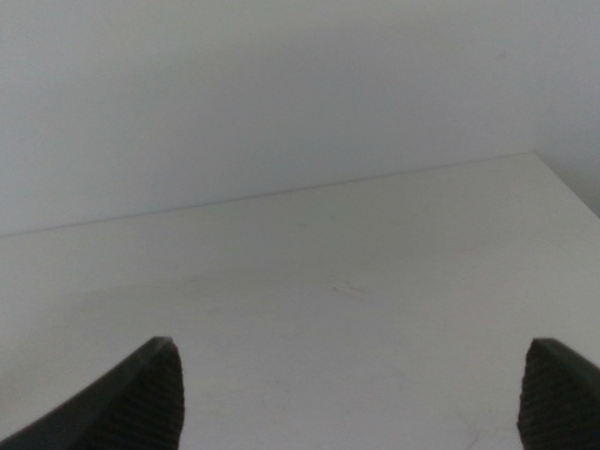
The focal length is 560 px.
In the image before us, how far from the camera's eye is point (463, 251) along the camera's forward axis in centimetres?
48.2

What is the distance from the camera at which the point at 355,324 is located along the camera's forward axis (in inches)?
16.46

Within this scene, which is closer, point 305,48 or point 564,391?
point 564,391

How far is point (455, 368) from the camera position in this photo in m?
0.357

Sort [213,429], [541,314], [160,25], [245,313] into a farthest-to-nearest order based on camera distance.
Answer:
[160,25] > [245,313] > [541,314] > [213,429]

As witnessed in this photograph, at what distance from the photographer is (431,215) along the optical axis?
1.809 ft

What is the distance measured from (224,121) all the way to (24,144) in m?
0.225

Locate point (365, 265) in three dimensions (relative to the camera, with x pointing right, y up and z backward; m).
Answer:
(0.058, -0.036, -0.493)

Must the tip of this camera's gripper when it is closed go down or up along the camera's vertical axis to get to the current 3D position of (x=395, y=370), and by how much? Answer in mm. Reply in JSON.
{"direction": "down", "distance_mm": 63}

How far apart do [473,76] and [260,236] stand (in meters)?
0.287

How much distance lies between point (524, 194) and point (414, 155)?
14.1 centimetres

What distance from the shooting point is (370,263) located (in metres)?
0.496

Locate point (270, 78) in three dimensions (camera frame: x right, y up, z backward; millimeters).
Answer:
(-31, 158, -610)

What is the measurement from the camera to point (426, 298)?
43.0 centimetres

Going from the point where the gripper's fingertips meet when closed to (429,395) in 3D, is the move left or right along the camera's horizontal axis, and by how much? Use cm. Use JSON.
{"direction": "right", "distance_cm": 6.7}

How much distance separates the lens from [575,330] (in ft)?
1.211

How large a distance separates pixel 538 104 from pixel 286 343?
40.7cm

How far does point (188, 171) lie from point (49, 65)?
178 millimetres

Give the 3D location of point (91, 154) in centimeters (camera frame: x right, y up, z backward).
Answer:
(-23.5, 8.0, -65.3)

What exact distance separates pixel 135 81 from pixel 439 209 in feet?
1.138

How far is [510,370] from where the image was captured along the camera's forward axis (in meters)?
0.347

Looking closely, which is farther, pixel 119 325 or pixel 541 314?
pixel 119 325

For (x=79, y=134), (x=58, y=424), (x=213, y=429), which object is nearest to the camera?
(x=58, y=424)

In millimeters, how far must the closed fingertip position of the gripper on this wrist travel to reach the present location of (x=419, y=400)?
240

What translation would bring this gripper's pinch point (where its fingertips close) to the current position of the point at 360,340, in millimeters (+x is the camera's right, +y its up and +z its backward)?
(31, -50, -281)

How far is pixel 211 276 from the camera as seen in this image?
0.525m

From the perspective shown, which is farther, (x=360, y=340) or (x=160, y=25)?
(x=160, y=25)
